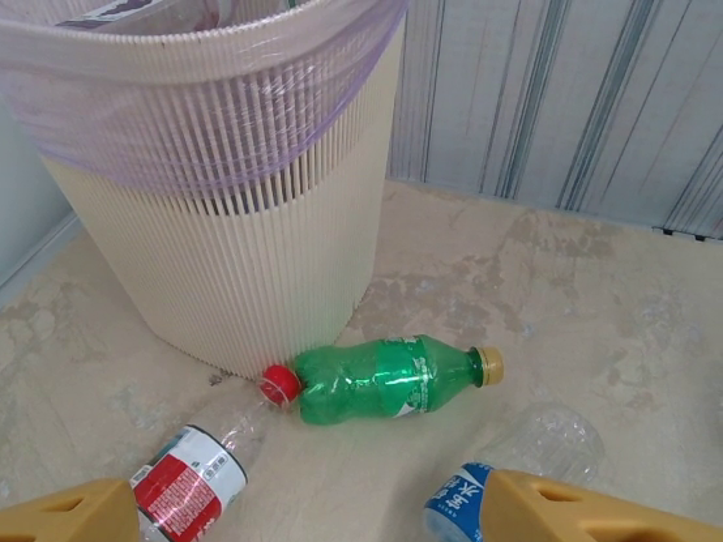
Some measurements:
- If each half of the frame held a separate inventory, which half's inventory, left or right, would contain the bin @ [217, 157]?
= left
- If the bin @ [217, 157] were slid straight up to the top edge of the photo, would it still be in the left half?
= yes
